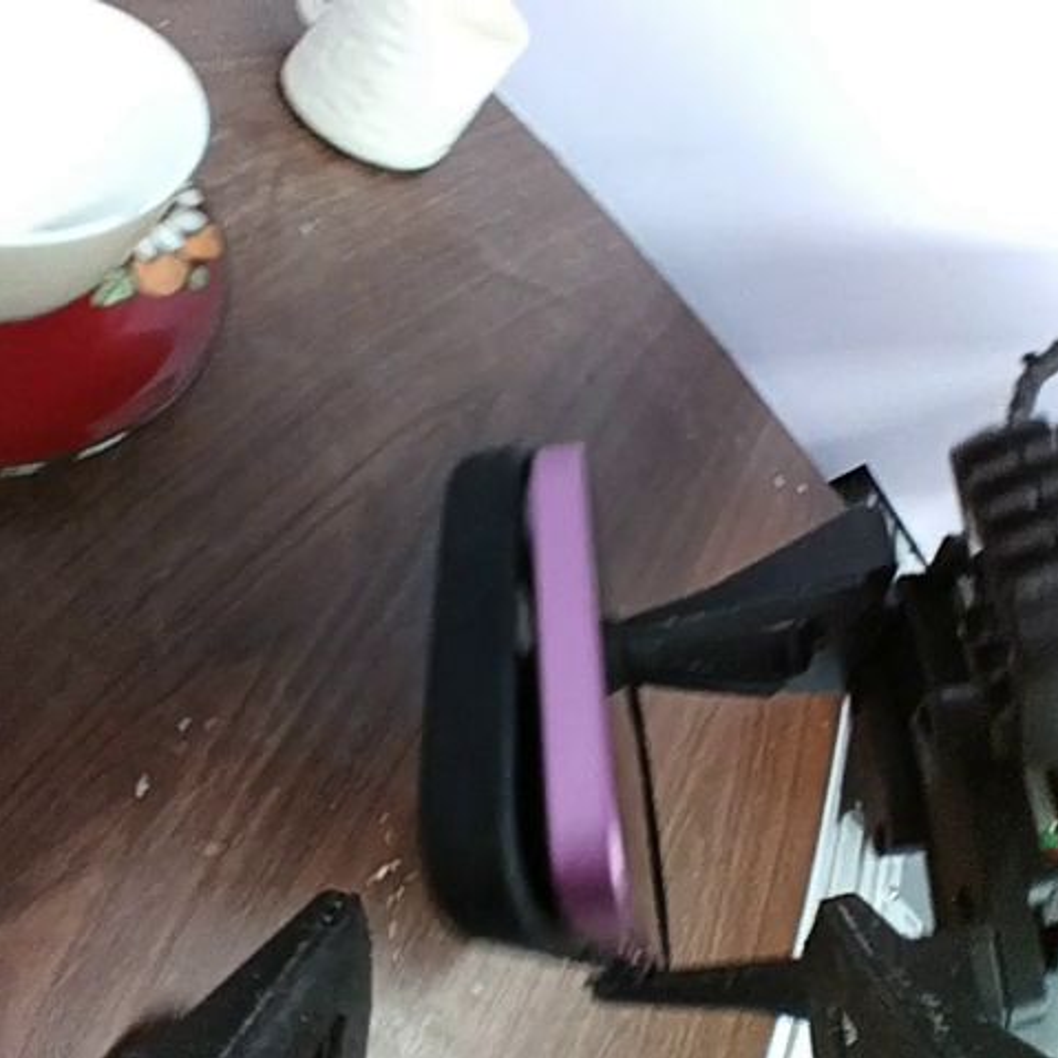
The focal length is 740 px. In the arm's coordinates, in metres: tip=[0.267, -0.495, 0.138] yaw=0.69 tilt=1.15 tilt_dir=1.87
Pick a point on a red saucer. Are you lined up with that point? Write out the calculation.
Red saucer: at (12, 398)
Going straight down, the gripper lands at: (287, 936)
Offset right in the image ≈ -0.122 m
Offset up in the image ≈ 0.120 m
Image right, in the arm's axes = (cos(yaw), sin(yaw)) = (cos(0.69), sin(0.69)) = (0.771, 0.637)
Image up, in the arm's axes = (-sin(yaw), cos(yaw)) = (-0.637, 0.771)
Move = offset right × image right + offset up × image up = -0.122 × (0.771, 0.637) + 0.120 × (-0.637, 0.771) = (-0.171, 0.015) m
New position = tip + move = (0.267, -0.495) + (-0.171, 0.015) = (0.096, -0.480) m
Distance to move = √((-0.171)² + 0.015²) = 0.172 m
Lined up (within 0.02 m)? 0.172 ≥ 0.02, so no
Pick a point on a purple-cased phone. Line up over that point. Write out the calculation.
Purple-cased phone: at (595, 796)
Going straight down, the gripper lands at: (287, 936)
Offset right in the image ≈ -0.018 m (as if seen from straight overhead; perspective puts the point's pixel right of the landing spot)
Offset up in the image ≈ 0.014 m
Image right, in the arm's axes = (cos(yaw), sin(yaw)) = (cos(0.69), sin(0.69)) = (0.771, 0.637)
Image up, in the arm's axes = (-sin(yaw), cos(yaw)) = (-0.637, 0.771)
Move = offset right × image right + offset up × image up = -0.018 × (0.771, 0.637) + 0.014 × (-0.637, 0.771) = (-0.023, -0.001) m
New position = tip + move = (0.267, -0.495) + (-0.023, -0.001) = (0.244, -0.496) m
Distance to move = √((-0.023)² + (-0.001)²) = 0.023 m
Lined up to begin with (within 0.02 m)? 0.023 ≥ 0.02, so no
